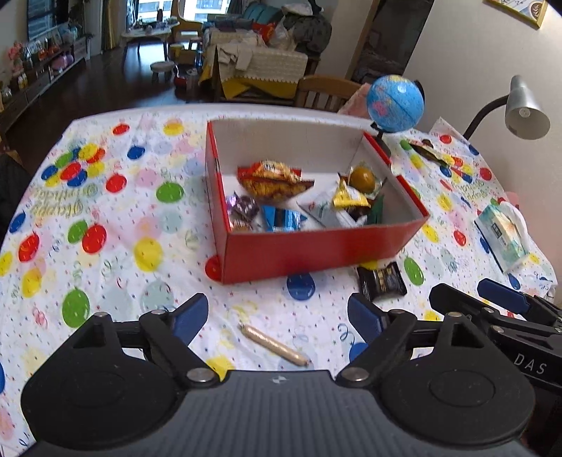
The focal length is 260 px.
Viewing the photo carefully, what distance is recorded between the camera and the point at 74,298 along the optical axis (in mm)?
244

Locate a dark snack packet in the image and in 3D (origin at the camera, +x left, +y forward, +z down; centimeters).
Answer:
(381, 281), at (-13.8, 33.0, 6.4)

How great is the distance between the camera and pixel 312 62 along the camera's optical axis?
1.776 metres

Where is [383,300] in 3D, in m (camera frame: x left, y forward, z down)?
(-0.148, 0.341, 0.092)

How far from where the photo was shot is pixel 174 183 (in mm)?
391

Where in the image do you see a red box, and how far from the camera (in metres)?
(316, 248), 0.284 metres

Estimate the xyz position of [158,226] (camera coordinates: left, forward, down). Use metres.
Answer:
(0.164, 0.336, -0.011)

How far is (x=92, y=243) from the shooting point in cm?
29.4

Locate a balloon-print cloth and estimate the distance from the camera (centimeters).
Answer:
[105,225], 31.5 centimeters

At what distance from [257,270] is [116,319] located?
17.7 cm

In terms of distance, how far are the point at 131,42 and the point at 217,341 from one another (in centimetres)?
355.6

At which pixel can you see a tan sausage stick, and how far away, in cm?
[274, 345], 26.9 cm

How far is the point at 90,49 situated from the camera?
2.502 m

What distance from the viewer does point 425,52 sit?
0.874m

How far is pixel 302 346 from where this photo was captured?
0.281 metres

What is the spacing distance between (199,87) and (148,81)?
2.398 ft

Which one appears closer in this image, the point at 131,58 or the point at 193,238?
the point at 193,238

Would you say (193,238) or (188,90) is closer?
(193,238)

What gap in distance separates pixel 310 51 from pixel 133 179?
1.965 m

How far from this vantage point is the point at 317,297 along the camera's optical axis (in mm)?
326

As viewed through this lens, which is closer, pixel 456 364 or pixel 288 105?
pixel 456 364
